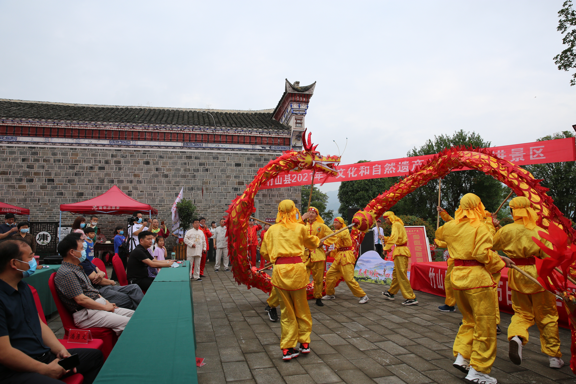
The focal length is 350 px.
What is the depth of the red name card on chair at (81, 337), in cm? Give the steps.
Edge pixels: (68, 335), (92, 337)
Actual size ≈ 20.9 cm
Apparent size = √((92 - 68)² + (337 - 335)²) = 24 px
Depth = focal length × actual size / apparent size = 350 × 20.9 / 24 = 304.8 cm
